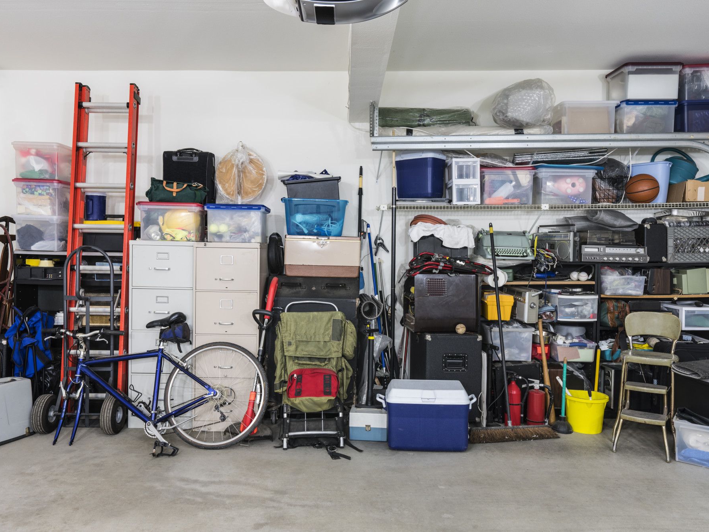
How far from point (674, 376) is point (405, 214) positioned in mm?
2384

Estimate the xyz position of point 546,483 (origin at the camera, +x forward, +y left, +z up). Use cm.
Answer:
(257, -109, -123)

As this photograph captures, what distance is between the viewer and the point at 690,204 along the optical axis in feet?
12.3

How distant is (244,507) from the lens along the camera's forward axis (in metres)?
2.30

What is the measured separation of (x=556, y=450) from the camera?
9.88ft

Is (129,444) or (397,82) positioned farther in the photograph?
(397,82)

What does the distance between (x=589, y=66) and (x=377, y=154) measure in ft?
6.64

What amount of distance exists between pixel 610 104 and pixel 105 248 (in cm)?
436

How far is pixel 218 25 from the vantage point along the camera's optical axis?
10.7 feet

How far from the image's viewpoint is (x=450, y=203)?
3758mm

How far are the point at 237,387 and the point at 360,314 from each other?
1060 millimetres

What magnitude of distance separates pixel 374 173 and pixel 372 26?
1.64m

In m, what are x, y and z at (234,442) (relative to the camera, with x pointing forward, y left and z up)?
(3.00, 0.80, -1.18)

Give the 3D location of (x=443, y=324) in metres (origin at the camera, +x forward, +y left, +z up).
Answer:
(3.39, -0.67, -0.44)

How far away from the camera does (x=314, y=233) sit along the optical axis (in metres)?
3.51

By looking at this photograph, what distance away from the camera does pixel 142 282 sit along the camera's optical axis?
333 cm

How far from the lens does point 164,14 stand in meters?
3.08

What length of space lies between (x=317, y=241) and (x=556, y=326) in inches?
85.4

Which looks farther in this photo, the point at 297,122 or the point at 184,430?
the point at 297,122

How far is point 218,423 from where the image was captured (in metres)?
3.27
